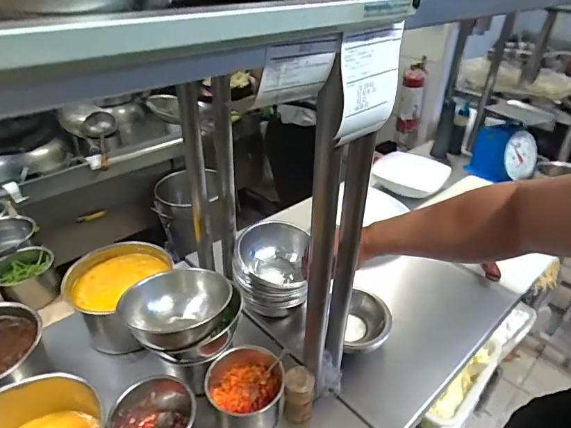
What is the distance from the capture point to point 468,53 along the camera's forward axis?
1481 millimetres

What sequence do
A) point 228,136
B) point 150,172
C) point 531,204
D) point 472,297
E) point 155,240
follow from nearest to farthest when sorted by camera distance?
point 531,204 < point 228,136 < point 472,297 < point 150,172 < point 155,240

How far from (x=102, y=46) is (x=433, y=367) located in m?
0.980

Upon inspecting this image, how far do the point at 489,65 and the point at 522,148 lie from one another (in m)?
0.291

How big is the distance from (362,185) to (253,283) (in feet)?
0.858

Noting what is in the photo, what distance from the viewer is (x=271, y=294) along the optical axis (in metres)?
0.730

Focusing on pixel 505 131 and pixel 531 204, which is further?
pixel 505 131

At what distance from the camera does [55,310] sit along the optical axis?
95.9 centimetres

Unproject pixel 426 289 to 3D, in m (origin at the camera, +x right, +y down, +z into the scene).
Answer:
(0.319, 0.171, 0.916)

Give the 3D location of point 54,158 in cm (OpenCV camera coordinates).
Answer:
(-105.6, -25.6, 184.8)

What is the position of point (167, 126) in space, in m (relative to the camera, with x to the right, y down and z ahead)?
(-0.576, -0.427, 1.979)

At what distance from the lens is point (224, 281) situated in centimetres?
68.9

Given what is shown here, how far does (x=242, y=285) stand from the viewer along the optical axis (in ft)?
2.494

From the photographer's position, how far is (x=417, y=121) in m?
2.540

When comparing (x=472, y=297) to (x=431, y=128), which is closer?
(x=472, y=297)

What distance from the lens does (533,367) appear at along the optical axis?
5.610 ft

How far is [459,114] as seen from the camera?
4.572 ft

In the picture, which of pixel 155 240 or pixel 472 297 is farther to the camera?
pixel 155 240

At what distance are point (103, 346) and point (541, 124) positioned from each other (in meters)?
1.358

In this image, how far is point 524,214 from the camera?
484 millimetres

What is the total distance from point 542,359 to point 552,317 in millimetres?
184

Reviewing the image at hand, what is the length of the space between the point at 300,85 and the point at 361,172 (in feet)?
1.002

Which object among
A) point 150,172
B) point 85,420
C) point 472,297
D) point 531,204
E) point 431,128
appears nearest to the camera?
point 531,204
